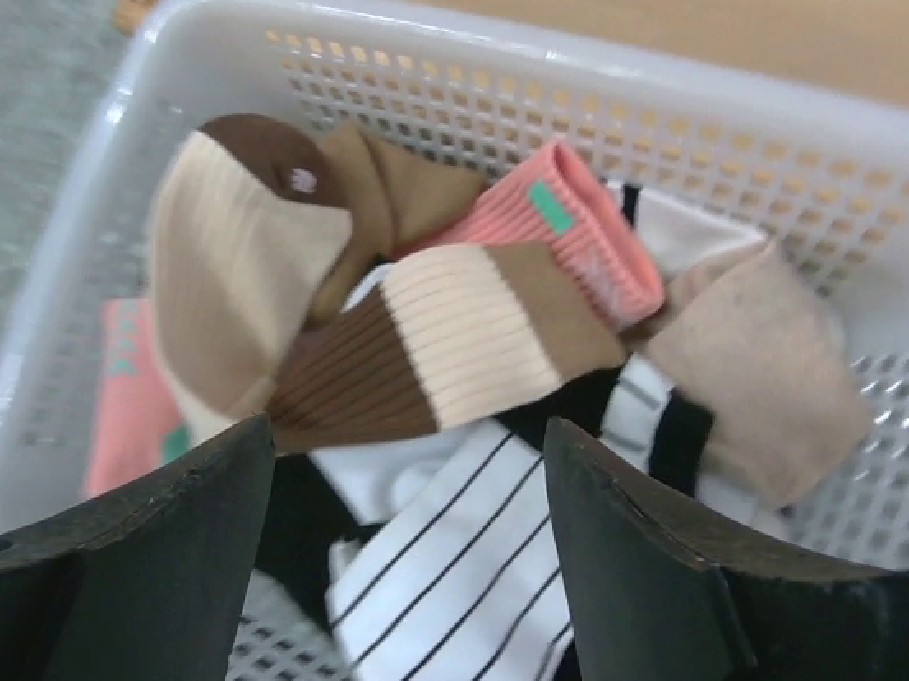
How much more forward travel do the fingers need to be level with the pink sock @ 549,201?
[a] 2.8 inches
[b] 5.0 inches
[c] 1.6 inches
b

The pink sock @ 549,201: left or right of the hand?
[a] right
[b] left
a

How far in front of the tool tip does the white basket @ 837,173 sit along the gripper's axis, ignoring sideways offset?
[a] 2.0 inches
[b] 3.7 inches
[c] 1.1 inches
b

gripper to the white basket @ 837,173: go left or go right?
[a] right
[b] left
a

